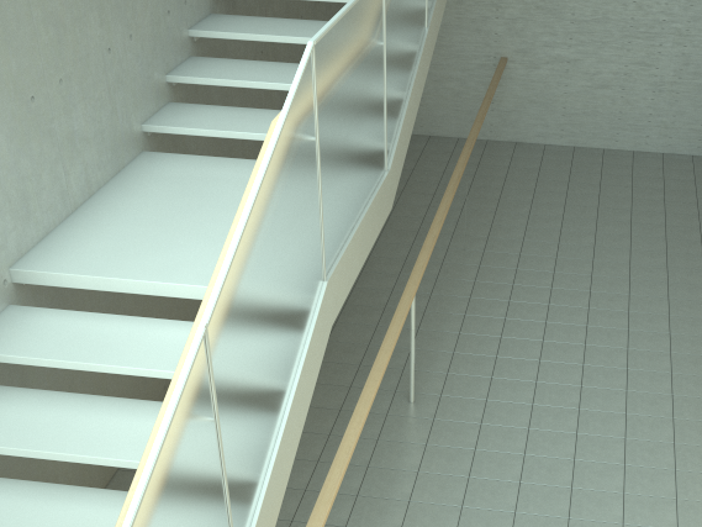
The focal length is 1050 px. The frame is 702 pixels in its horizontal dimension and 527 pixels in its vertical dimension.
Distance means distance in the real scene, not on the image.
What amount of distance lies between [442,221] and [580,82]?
4.77m

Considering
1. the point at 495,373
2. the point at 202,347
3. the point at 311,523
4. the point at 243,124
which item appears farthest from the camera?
the point at 495,373

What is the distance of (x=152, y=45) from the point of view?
7.15 m

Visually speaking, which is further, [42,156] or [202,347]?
[42,156]

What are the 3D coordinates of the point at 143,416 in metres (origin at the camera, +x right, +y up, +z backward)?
(-0.92, -0.66, -4.73)

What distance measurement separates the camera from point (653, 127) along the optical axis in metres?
12.1

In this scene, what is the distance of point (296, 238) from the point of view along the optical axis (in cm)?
459

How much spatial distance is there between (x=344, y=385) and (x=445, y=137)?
5643 mm

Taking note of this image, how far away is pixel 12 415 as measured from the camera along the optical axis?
4.77 m

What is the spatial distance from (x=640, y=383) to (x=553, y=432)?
98 cm

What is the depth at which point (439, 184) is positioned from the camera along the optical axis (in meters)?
11.3

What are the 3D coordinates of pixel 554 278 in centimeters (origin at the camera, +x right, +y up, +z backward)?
(172, -11, -917)

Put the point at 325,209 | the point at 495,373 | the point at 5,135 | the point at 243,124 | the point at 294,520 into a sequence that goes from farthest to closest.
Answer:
1. the point at 495,373
2. the point at 243,124
3. the point at 294,520
4. the point at 5,135
5. the point at 325,209

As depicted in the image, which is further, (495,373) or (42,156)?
(495,373)

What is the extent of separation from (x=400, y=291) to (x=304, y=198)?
14.2 ft

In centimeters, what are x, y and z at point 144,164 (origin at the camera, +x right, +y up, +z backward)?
(-120, 53, -678)

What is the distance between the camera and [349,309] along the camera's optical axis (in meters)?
8.66

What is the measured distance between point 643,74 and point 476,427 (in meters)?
6.18

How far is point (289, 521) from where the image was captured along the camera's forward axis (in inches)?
239

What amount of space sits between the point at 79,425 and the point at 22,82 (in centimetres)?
179

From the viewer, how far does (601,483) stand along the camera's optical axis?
6.36 meters

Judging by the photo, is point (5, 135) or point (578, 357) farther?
point (578, 357)

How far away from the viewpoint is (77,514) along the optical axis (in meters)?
4.33
